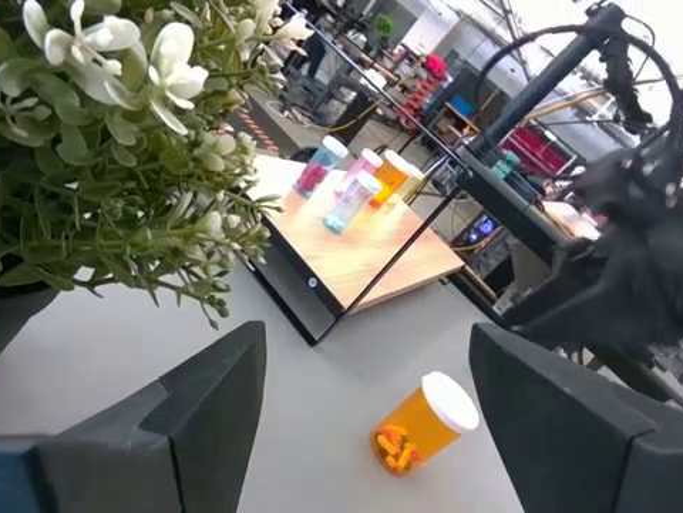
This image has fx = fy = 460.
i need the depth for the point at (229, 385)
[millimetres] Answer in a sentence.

Measured from the camera, the point at (229, 385) is 77 millimetres away.

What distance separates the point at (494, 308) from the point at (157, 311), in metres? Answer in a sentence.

The distance from the point at (494, 308) to the point at (157, 311) is 0.550 metres.

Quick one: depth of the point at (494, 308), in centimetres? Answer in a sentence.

The camera sees the point at (494, 308) at a depth of 71.0 centimetres.

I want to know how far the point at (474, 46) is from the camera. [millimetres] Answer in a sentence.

The point at (474, 46) has a depth from the camera of 3448 millimetres.

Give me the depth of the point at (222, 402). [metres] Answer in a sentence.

The point at (222, 402) sits 0.074 metres from the camera.

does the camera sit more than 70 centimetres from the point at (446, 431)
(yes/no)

No.

